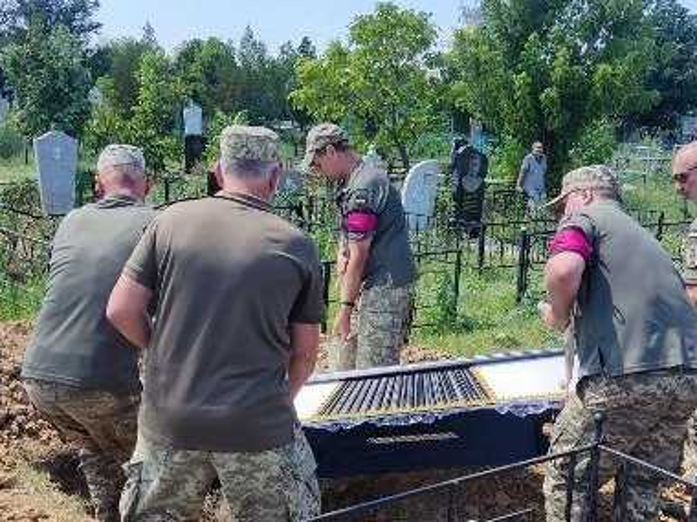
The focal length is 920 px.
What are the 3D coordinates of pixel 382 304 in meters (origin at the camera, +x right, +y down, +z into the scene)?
(0.19, 0.25, 5.08)

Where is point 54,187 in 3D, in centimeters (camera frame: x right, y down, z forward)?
(-415, -103, 1296)

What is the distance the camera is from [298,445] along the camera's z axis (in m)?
2.94

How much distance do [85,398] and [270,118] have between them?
113ft

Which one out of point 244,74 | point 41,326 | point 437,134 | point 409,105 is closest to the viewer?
point 41,326

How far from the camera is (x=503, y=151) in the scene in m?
18.0

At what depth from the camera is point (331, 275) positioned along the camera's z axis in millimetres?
8730

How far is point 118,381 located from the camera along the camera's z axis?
3447mm

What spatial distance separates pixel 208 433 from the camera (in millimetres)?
2733

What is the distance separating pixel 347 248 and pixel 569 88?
11.7m

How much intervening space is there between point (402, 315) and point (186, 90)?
2260cm

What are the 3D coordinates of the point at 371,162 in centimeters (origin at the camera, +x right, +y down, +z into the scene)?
(12, -53, 498)

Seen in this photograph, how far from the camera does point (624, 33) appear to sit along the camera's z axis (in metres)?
16.0

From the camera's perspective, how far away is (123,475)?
3.80 metres

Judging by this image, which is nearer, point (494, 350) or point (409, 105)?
point (494, 350)

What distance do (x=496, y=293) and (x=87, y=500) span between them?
580 centimetres

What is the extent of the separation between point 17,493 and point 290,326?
225cm

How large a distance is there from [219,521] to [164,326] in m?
1.78

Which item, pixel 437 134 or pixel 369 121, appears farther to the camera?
pixel 437 134

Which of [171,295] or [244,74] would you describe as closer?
[171,295]

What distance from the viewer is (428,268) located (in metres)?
10.9

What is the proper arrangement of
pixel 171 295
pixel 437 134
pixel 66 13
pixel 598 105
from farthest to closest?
pixel 66 13 > pixel 437 134 > pixel 598 105 > pixel 171 295

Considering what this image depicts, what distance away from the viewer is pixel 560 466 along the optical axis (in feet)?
11.2
